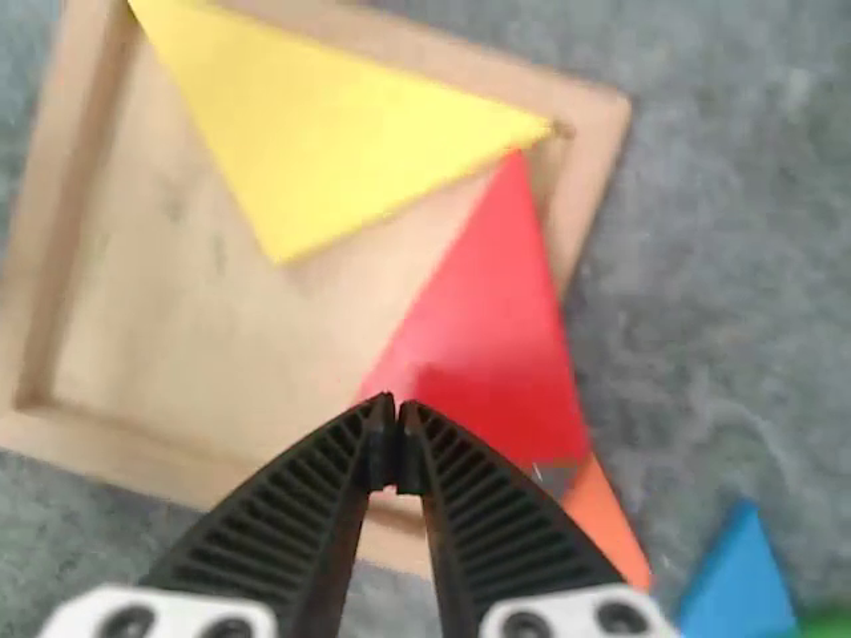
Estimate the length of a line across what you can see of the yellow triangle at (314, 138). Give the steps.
Real span ≈ 4.7 cm
Endpoints: (274, 259), (344, 52)
Apparent span = √((344 − 274)² + (259 − 52)²) = 219 px
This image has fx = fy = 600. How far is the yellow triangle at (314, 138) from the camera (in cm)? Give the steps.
Distance = focal length × real span / apparent span = 600 × 4.7 / 219 = 12.9 cm
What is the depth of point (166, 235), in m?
0.143
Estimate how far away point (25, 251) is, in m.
0.143
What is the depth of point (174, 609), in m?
0.071
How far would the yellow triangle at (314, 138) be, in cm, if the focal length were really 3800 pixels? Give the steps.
Distance = focal length × real span / apparent span = 3800 × 4.7 / 219 = 81.6 cm
